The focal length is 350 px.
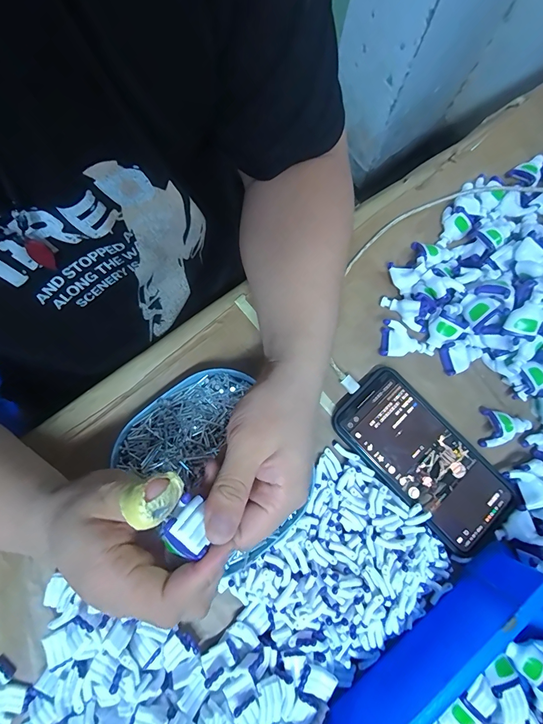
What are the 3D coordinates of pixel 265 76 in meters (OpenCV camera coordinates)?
(-0.003, -0.175, 0.214)

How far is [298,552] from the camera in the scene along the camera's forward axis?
275 millimetres

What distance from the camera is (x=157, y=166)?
0.739 feet

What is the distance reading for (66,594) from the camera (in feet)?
0.90

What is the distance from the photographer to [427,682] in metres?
0.27

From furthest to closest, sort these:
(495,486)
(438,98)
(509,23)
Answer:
(438,98)
(509,23)
(495,486)

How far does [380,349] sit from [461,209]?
0.16 meters

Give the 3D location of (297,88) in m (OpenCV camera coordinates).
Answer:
(0.017, -0.185, 0.237)

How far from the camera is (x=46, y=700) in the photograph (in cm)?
26.2

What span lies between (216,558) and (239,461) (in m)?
0.05

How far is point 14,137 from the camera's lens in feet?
0.59

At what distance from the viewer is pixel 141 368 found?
0.32m

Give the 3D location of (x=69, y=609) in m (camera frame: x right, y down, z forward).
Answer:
(-0.155, 0.190, 0.269)

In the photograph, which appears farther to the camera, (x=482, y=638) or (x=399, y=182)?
(x=399, y=182)

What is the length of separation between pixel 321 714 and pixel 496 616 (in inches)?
5.88

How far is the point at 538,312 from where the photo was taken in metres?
0.29

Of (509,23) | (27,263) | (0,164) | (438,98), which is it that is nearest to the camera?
(0,164)

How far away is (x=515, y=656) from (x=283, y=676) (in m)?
0.18

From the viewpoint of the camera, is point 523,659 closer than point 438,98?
Yes

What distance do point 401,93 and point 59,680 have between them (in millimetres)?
1173

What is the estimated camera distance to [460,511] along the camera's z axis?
0.30m

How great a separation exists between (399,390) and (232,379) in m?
0.15
